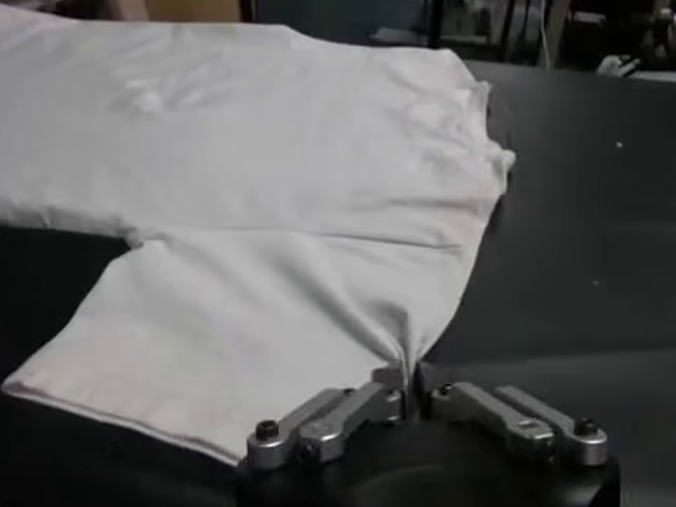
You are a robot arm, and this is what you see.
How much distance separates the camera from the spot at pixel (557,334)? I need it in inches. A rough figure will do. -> The distance from the camera to the spot at pixel (557,334) is 10 in.
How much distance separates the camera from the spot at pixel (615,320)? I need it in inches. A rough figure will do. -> The distance from the camera to the spot at pixel (615,320) is 10 in.
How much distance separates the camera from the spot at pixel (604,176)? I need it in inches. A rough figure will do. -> The distance from the camera to the spot at pixel (604,176) is 15 in.
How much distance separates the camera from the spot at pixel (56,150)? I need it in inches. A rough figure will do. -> The distance from the camera to the spot at pixel (56,150) is 16 in.
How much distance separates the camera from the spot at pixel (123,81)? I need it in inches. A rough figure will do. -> The distance from the camera to the spot at pixel (123,81) is 20 in.
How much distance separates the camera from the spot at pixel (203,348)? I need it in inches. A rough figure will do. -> The distance from the camera to the spot at pixel (203,348) is 10 in.
